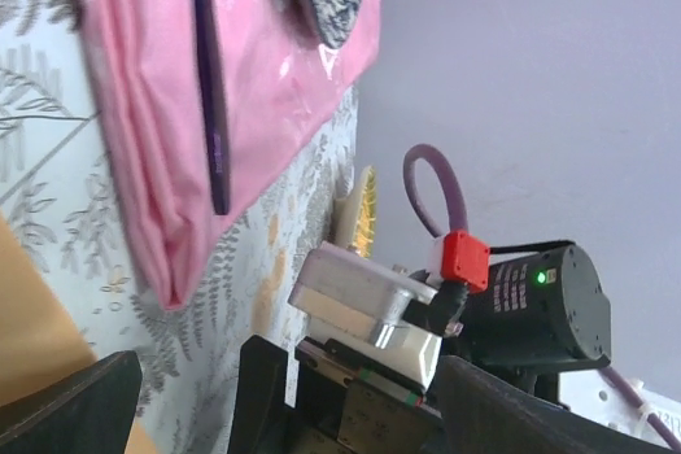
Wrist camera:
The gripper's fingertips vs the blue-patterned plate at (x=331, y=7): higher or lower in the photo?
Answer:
lower
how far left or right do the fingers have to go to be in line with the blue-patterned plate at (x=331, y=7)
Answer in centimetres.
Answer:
right by 2.7
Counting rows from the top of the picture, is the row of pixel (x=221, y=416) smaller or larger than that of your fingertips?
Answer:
larger
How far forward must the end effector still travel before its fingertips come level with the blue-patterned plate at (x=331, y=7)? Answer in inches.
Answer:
11.6
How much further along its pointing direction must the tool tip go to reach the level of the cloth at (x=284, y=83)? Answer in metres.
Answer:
0.206
